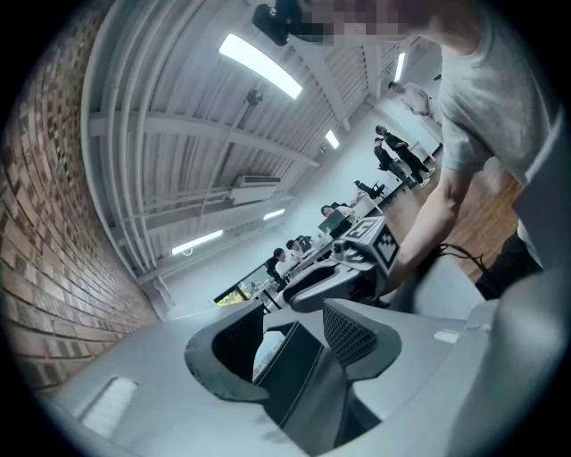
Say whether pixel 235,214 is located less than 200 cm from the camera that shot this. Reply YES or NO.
NO.
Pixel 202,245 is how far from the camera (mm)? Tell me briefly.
The estimated depth of pixel 202,245 from the camera is 3130 mm.
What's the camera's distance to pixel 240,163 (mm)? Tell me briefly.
The depth of pixel 240,163 is 2446 mm.
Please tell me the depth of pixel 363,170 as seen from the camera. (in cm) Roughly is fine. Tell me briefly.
The range from the camera to pixel 363,170 is 361 cm.
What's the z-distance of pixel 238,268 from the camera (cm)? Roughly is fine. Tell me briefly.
Pixel 238,268 sits 391 cm from the camera.
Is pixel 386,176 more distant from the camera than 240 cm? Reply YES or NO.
YES.
